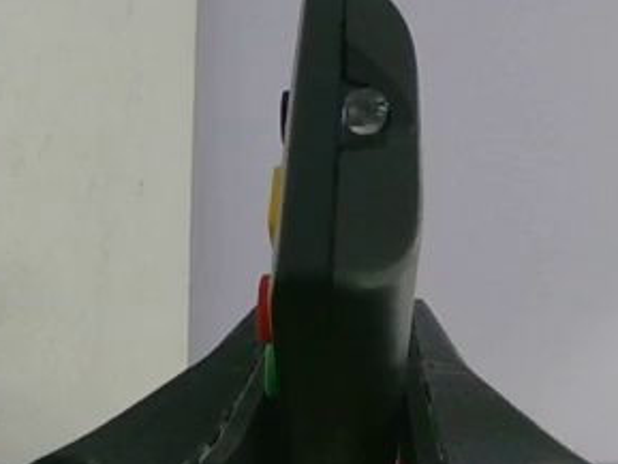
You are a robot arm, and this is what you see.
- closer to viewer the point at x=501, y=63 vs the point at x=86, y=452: the point at x=86, y=452
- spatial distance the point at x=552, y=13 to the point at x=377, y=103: 90.9 cm
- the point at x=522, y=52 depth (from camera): 91.9 cm
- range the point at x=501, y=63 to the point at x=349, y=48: 87.1 cm
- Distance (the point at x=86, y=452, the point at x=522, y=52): 90.6 cm
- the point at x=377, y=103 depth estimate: 8.7 cm
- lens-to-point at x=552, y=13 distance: 92.4 cm
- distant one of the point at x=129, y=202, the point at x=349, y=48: the point at x=129, y=202
